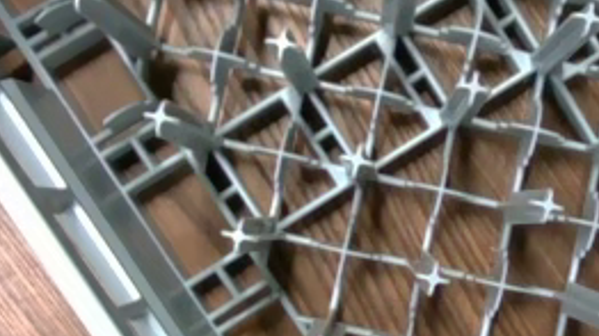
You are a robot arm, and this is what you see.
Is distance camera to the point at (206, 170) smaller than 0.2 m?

No.

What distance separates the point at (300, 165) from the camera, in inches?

It's roughly 14.7 in from the lens.

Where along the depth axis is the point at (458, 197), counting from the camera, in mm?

Estimated at 358 mm.

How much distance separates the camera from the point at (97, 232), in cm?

Looks like 31.7 cm.

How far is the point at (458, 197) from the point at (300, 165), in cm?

My estimate is 7.9 cm.

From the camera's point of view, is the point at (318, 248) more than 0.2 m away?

Yes.

